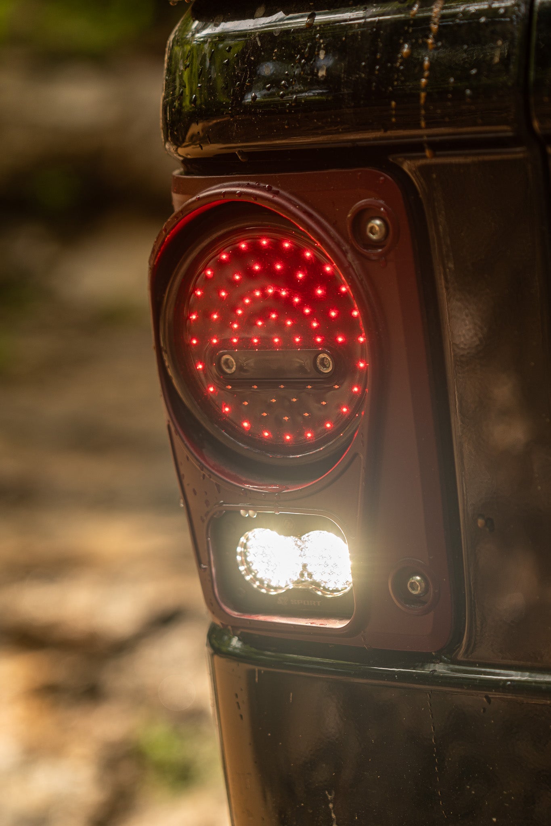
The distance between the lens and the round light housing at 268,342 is 60.5 cm.
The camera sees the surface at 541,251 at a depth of 53.9 cm.
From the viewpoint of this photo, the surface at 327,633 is 62.1 cm away.
